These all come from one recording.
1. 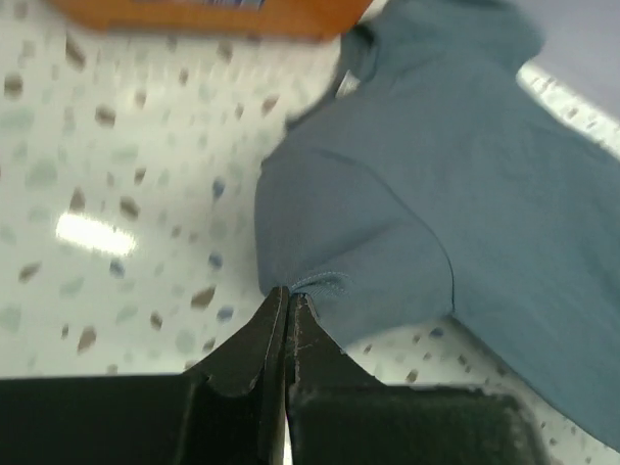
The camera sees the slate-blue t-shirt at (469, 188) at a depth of 42 centimetres.
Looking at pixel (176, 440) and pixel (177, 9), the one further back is pixel (177, 9).
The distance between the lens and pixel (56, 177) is 35 centimetres.
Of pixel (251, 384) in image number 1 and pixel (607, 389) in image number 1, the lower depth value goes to pixel (251, 384) in image number 1.
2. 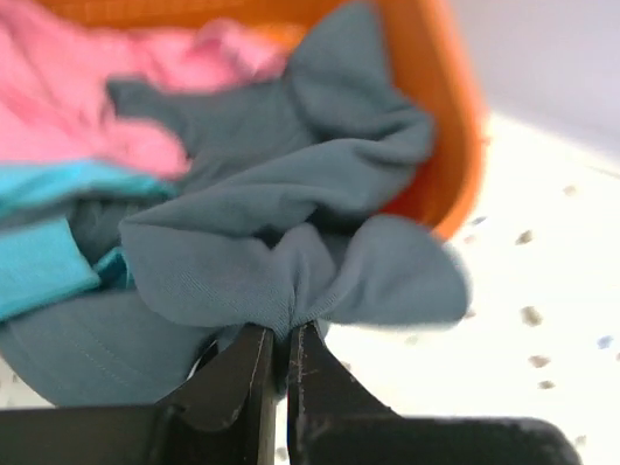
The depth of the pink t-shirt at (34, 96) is 29 centimetres.
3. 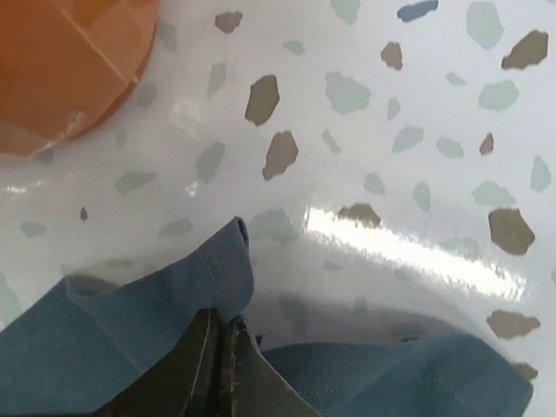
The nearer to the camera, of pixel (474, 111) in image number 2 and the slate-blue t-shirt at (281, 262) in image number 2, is the slate-blue t-shirt at (281, 262) in image number 2.
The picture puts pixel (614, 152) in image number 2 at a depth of 44 centimetres.
